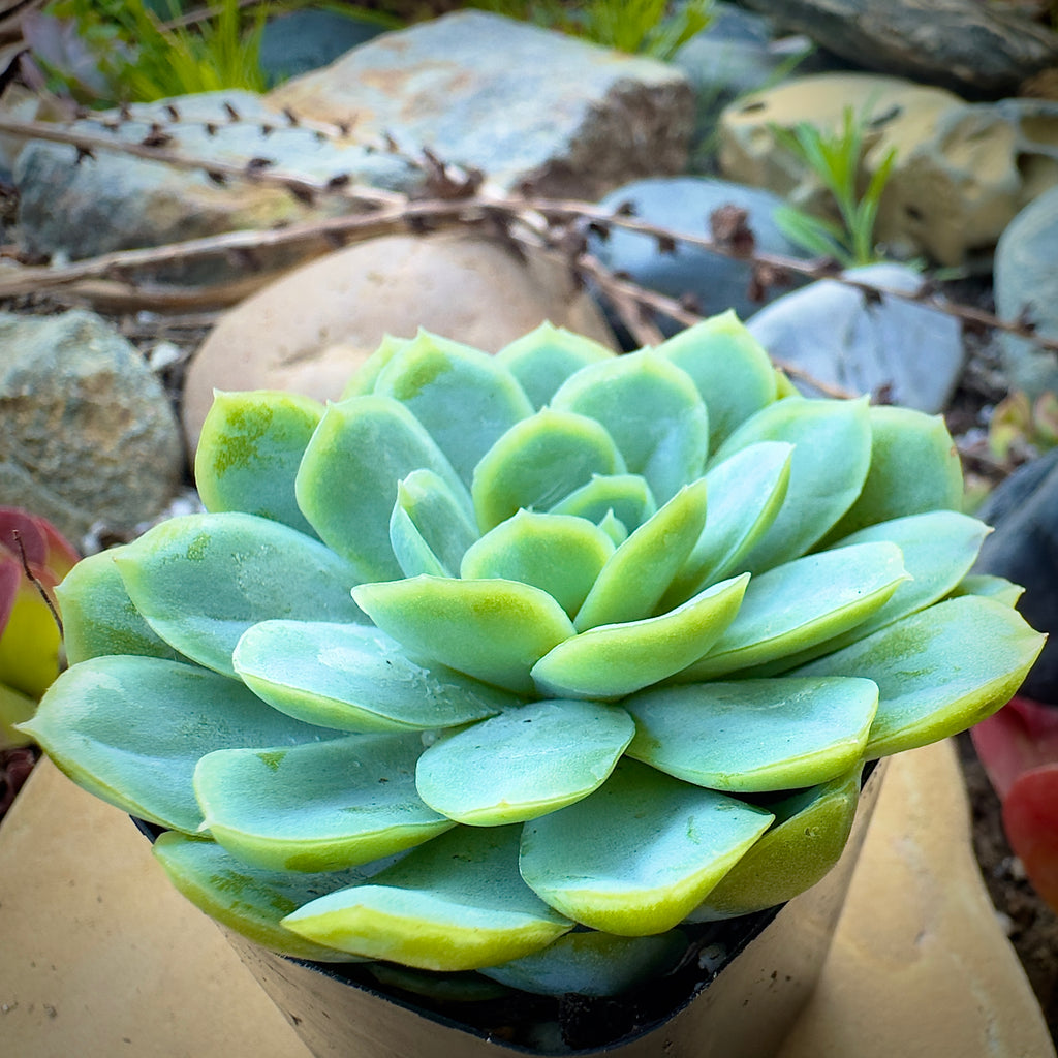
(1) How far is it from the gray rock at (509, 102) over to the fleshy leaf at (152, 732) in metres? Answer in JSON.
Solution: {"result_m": 0.387}
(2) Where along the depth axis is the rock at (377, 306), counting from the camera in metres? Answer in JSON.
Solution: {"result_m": 0.349}
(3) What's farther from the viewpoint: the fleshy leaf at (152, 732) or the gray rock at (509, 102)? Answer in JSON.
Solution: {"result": "gray rock"}
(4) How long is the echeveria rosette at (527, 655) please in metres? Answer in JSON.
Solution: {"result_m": 0.117}
